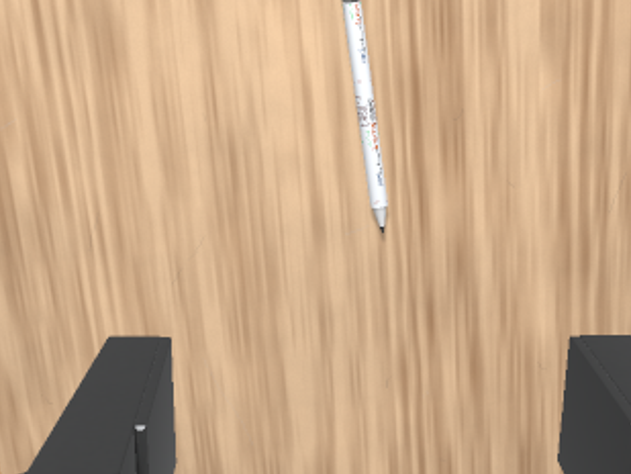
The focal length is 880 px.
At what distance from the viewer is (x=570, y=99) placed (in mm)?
400

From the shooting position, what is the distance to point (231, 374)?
1.450 ft

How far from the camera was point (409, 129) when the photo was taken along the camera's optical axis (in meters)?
0.402

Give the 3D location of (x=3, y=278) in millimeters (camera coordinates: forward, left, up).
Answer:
(421, 150, -20)

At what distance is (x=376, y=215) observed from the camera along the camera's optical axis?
410 millimetres

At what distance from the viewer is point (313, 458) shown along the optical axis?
460mm

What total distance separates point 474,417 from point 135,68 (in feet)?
0.792

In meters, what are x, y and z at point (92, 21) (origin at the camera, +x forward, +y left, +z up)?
(0.382, 0.098, 0.095)

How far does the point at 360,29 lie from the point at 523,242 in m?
0.130

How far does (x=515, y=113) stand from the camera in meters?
0.401

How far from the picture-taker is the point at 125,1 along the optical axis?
0.379 m

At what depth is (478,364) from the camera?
0.444 meters

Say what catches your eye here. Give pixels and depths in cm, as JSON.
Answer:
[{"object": "pen", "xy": [364, 95], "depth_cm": 38.8}]
